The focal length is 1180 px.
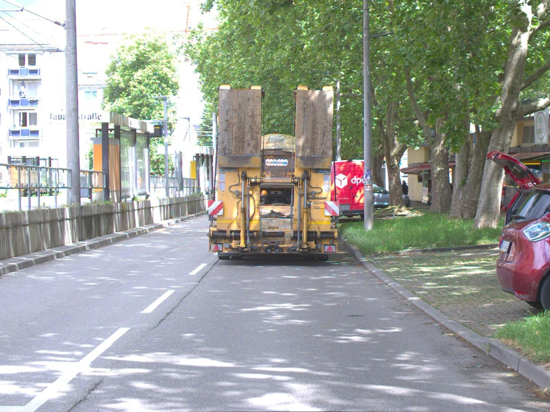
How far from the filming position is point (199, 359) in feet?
35.1

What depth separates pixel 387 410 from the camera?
27.3 feet

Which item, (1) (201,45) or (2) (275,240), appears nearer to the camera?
(2) (275,240)

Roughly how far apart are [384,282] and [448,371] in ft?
30.2

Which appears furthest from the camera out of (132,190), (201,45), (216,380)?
(201,45)

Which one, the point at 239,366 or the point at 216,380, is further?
the point at 239,366

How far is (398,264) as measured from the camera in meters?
23.1

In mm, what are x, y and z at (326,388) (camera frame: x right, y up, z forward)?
(401, -1421, 9241)

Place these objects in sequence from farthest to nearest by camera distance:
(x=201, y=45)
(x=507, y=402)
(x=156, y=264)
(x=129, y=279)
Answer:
1. (x=201, y=45)
2. (x=156, y=264)
3. (x=129, y=279)
4. (x=507, y=402)

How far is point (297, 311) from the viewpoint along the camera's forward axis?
1479 cm

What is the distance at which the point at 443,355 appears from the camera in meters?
11.0

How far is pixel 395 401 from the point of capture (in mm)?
8701

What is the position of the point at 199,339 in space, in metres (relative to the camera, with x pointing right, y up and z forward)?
(-0.78, -1.36, 12.13)

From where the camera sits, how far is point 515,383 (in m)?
9.57

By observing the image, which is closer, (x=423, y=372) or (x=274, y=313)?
(x=423, y=372)

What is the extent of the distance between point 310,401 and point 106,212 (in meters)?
22.9

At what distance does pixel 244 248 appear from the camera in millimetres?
22677

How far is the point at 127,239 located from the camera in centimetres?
3216

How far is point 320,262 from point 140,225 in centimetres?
1417

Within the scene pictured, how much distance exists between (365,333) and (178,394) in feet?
13.6

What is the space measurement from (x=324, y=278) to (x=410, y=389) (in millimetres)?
10706

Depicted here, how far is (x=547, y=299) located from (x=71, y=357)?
5.19 meters

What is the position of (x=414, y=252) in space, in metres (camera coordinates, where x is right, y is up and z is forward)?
(3.05, -1.00, 25.74)
